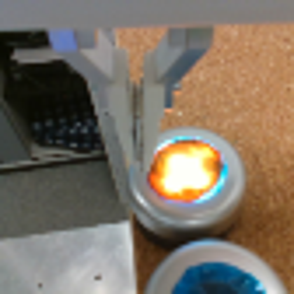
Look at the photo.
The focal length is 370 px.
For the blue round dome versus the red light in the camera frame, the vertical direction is down.
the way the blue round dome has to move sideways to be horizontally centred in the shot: left.
